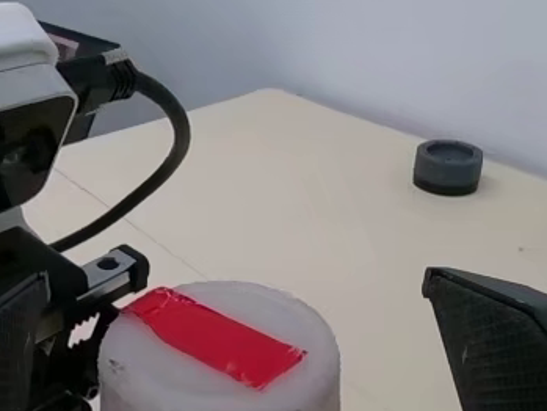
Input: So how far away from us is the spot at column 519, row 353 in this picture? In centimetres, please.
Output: Estimated at 8.2 cm.
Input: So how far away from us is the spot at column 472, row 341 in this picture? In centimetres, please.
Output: Estimated at 9.3 cm.
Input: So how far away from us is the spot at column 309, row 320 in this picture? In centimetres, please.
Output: Estimated at 11.5 cm.
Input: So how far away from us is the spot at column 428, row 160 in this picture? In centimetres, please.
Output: Estimated at 66.4 cm.
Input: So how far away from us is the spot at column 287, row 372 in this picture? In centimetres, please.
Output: Estimated at 10.1 cm.
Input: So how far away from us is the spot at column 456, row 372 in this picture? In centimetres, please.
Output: Estimated at 9.9 cm.
